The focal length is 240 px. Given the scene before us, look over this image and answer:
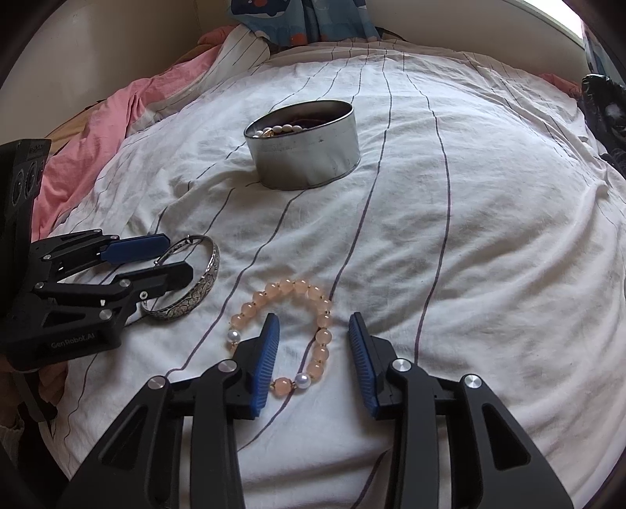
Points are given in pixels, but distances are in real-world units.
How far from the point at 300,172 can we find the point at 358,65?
1.756 feet

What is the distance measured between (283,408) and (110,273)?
0.172 metres

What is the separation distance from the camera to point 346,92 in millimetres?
336

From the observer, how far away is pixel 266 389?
0.081 m

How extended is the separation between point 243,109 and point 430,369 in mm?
389

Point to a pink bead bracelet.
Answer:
(290, 284)

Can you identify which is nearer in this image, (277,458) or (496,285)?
(277,458)

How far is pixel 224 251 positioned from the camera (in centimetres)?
15.1

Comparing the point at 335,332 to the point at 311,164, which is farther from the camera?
the point at 311,164

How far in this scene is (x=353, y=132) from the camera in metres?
0.173

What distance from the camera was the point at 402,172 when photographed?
6.35 inches

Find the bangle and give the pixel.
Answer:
(206, 274)

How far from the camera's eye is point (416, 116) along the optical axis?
0.224 meters

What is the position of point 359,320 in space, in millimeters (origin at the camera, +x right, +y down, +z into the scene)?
(20, 26, 105)

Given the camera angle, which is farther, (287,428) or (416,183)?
(416,183)

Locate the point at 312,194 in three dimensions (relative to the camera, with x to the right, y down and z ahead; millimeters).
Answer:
(-1, -50, 168)

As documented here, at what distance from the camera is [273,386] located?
0.323 feet

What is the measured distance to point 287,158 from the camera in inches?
6.51

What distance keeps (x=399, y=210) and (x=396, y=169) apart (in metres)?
0.043
